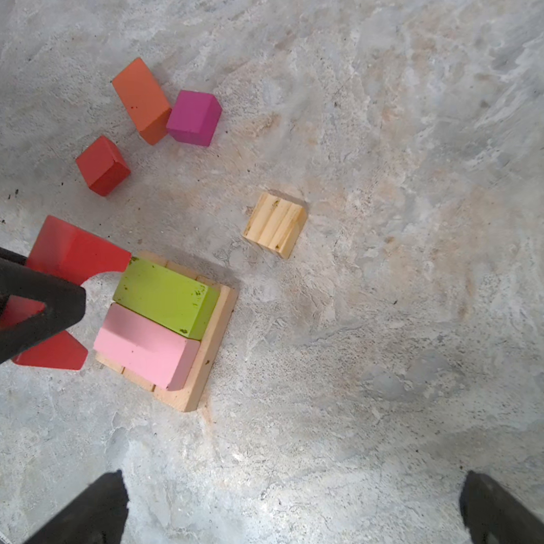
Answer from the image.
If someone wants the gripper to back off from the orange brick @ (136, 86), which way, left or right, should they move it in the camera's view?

Right

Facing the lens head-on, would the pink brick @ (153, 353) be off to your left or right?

Right

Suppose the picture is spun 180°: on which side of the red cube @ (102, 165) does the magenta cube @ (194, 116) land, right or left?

Left

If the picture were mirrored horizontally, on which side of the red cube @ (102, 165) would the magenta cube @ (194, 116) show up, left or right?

Left

